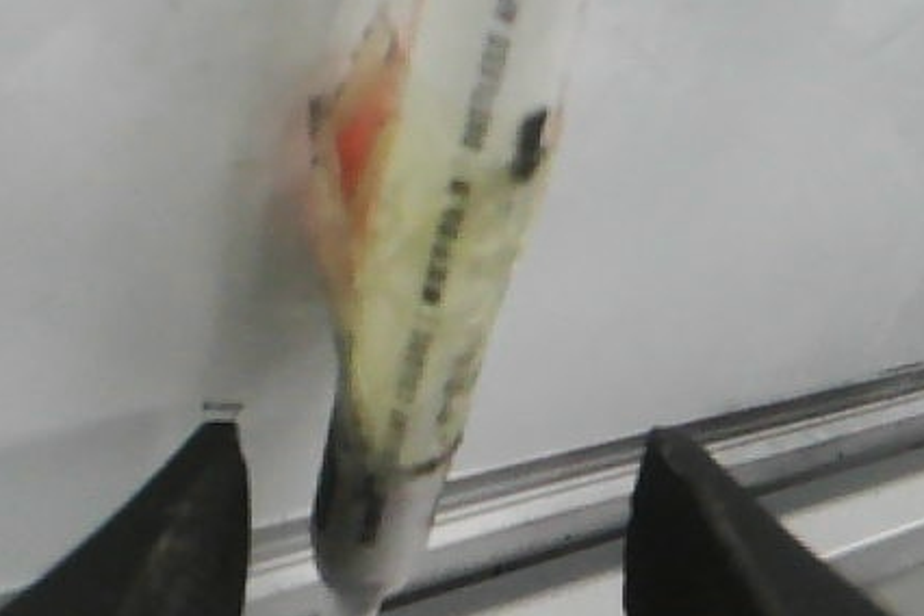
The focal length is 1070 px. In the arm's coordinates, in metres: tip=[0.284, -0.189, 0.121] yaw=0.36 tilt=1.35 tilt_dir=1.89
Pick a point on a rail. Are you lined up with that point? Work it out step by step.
Rail: pixel (881, 402)
Spot straight below the gripper: (444, 499)
Error right in the image: about 0.103 m
Error up in the image: about 0.081 m
Image right, in the arm's axes = (cos(yaw), sin(yaw)) = (cos(0.36), sin(0.36)) = (0.936, 0.352)
Image up, in the arm's axes = (-sin(yaw), cos(yaw)) = (-0.352, 0.936)
Move = error right * image right + error up * image up = 0.103 * (0.936, 0.352) + 0.081 * (-0.352, 0.936) = (0.068, 0.112) m
New position = tip + move = (0.284, -0.189) + (0.068, 0.112) = (0.352, -0.077) m
Length of the move = sqrt(0.068^2 + 0.112^2) = 0.131 m
Lined up (within 0.02 m)? 0.131 >= 0.02, so no
